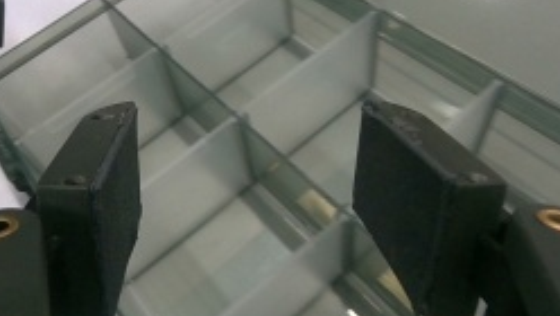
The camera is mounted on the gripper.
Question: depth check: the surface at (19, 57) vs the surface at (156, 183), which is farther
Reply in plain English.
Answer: The surface at (19, 57) lies farther out.

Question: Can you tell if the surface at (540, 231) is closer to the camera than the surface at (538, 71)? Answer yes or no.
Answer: Yes.

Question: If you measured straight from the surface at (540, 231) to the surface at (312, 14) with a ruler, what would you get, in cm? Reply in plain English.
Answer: Looks like 18.0 cm.

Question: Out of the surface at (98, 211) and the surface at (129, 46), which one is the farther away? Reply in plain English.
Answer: The surface at (129, 46).

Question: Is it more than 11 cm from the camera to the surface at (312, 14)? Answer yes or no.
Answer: Yes.

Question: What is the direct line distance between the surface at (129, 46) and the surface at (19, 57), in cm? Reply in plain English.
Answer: Approximately 4.7 cm.

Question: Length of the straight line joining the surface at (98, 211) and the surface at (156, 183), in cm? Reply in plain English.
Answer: Straight line: 8.0 cm.

